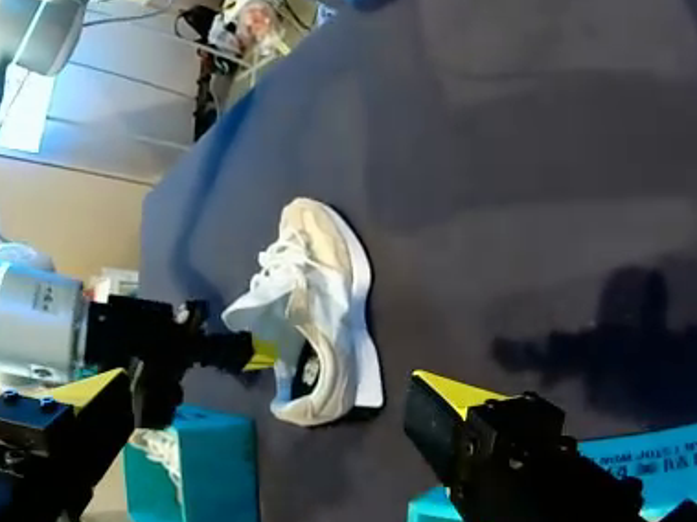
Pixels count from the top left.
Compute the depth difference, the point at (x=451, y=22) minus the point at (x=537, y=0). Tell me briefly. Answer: Around 0.083 m deeper.
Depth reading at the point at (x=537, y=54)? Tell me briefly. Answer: Roughly 0.333 m.
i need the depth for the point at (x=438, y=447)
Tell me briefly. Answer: The depth is 0.090 m.
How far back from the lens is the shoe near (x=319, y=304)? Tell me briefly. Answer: Around 0.415 m.
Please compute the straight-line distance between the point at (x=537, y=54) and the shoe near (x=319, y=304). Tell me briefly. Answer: roughly 0.360 m
